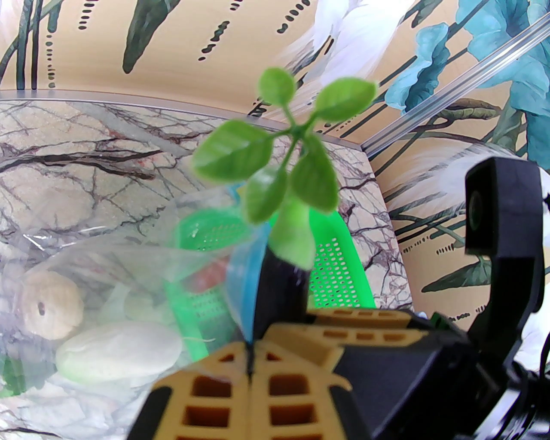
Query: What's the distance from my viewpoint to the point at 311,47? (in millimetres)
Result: 401mm
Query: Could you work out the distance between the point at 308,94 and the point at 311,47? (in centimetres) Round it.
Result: 13cm
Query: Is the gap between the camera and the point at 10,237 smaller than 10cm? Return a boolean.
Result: false
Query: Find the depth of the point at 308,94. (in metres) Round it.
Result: 0.52m
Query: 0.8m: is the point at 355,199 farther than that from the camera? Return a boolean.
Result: false
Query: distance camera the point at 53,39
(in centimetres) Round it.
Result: 25cm
